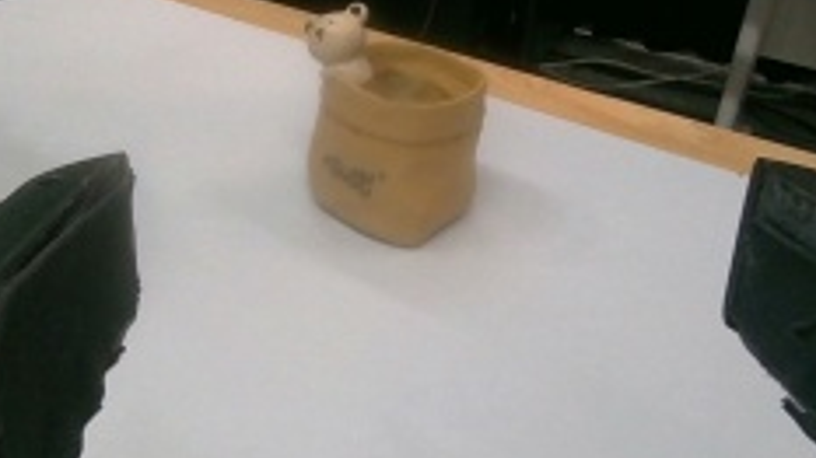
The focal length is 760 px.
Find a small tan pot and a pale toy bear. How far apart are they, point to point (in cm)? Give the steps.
Small tan pot: pixel (390, 162), depth ≈ 34.2 cm
Pale toy bear: pixel (334, 33), depth ≈ 34.2 cm
Difference in the image plane ≈ 6.3 cm
Depth difference = 34.2 - 34.2 = 0.0 cm
Total distance = sqrt(difference in the image plane^2 + depth difference^2) = sqrt(6.3^2 + 0.0^2) = 6.3 cm
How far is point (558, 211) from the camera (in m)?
0.395
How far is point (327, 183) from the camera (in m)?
0.374
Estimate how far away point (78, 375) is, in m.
0.078
